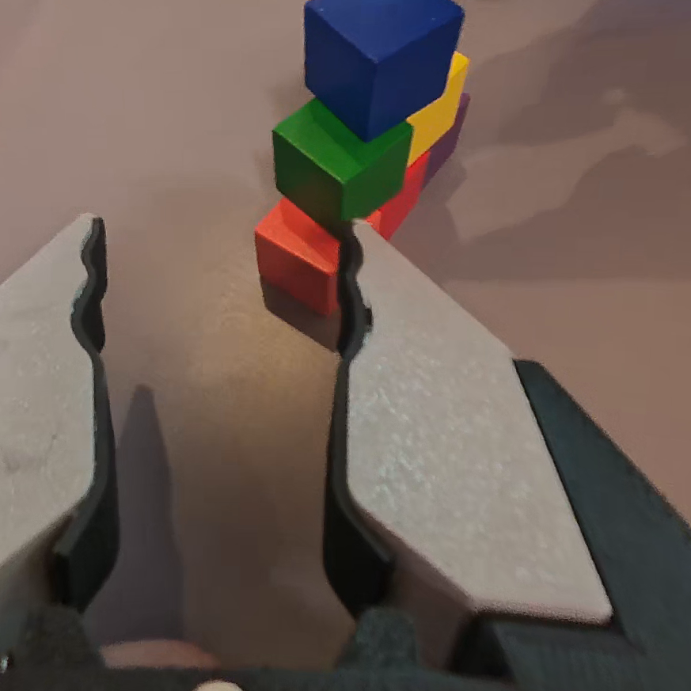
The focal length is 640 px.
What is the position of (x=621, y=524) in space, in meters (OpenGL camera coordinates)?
(0.029, -0.019, -0.079)

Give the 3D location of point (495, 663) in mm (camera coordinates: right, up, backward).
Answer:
(13, -29, -67)

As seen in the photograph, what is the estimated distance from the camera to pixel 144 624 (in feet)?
0.510

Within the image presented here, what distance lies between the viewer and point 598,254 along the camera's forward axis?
203 millimetres

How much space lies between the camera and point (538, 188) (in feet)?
0.695

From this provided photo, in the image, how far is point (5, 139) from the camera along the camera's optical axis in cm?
21.1

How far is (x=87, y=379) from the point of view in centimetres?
8.4

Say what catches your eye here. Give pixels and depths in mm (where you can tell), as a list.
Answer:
- blue cube [377,47]: 131 mm
- green cube [336,170]: 149 mm
- red cube [402,199]
- orange cube [295,256]: 169 mm
- yellow cube [439,116]

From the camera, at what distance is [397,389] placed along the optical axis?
0.091 meters

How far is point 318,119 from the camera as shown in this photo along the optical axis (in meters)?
0.155

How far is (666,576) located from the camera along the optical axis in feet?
0.245
